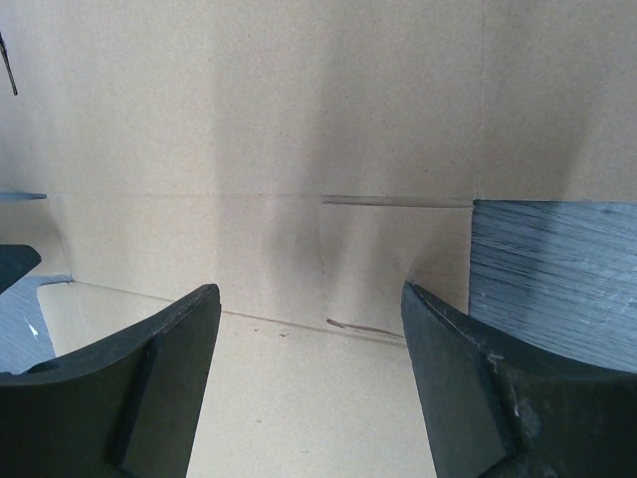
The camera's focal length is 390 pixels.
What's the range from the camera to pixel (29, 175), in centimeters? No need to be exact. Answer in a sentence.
In this image, the depth of pixel (29, 175) is roughly 25 cm.
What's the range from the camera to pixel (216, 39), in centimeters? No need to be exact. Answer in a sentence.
In this image, the depth of pixel (216, 39) is roughly 16 cm.
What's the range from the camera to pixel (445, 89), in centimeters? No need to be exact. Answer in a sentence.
In this image, the depth of pixel (445, 89) is roughly 12 cm.
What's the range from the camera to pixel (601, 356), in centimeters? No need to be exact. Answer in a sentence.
In this image, the depth of pixel (601, 356) is roughly 13 cm.
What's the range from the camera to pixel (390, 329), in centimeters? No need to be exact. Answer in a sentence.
In this image, the depth of pixel (390, 329) is roughly 16 cm.
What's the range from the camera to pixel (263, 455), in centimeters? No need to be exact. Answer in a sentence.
In this image, the depth of pixel (263, 455) is roughly 23 cm.
